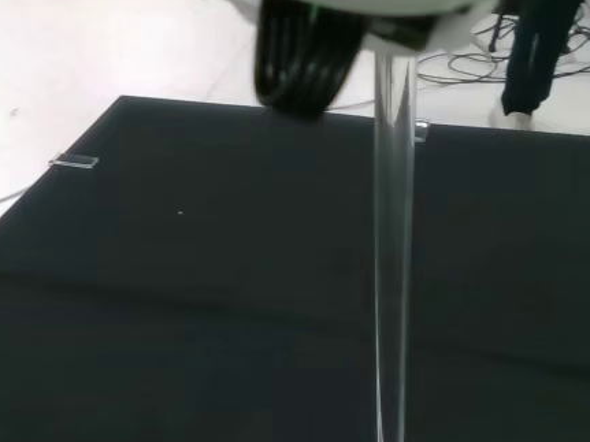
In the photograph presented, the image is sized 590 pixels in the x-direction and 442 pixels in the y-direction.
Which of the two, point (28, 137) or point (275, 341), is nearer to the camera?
point (275, 341)

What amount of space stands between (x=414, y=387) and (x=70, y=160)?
0.451 m

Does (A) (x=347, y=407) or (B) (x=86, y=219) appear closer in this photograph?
(A) (x=347, y=407)

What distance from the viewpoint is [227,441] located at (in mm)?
539

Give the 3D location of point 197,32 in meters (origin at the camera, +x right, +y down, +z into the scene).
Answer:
(-0.354, -0.689, 3.084)

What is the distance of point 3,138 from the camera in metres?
2.474

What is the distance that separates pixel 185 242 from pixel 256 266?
0.073 meters

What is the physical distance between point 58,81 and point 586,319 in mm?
2440

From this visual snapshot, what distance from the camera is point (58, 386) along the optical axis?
0.585 m

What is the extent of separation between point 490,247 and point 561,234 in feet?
0.206

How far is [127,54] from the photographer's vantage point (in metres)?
2.942

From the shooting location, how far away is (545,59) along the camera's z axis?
2231 mm

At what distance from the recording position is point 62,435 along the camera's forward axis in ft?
1.798

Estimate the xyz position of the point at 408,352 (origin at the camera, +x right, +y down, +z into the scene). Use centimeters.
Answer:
(8.2, 9.5, 59.9)

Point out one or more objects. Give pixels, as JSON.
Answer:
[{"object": "rod", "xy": [392, 315]}]

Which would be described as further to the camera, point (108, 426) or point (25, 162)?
point (25, 162)

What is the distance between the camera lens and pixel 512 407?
21.80 inches

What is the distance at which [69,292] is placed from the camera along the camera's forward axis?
0.673 meters
